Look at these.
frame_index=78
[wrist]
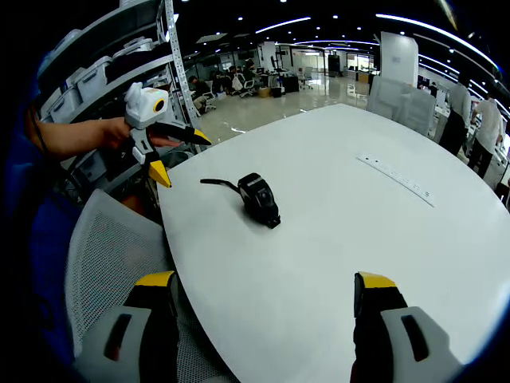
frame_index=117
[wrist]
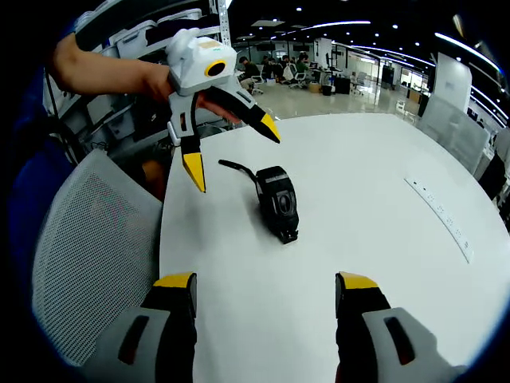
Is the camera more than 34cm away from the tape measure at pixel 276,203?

no

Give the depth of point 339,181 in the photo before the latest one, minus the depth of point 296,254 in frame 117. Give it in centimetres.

17

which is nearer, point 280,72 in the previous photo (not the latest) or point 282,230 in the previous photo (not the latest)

point 282,230 in the previous photo (not the latest)

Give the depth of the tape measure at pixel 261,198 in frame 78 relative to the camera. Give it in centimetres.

31

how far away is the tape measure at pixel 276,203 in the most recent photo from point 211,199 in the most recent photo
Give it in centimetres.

16

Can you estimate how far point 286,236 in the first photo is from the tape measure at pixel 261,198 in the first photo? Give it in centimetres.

9

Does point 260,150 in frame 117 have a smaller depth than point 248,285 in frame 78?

no

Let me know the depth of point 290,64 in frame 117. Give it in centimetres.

386

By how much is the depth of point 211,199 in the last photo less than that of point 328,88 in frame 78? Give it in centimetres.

391

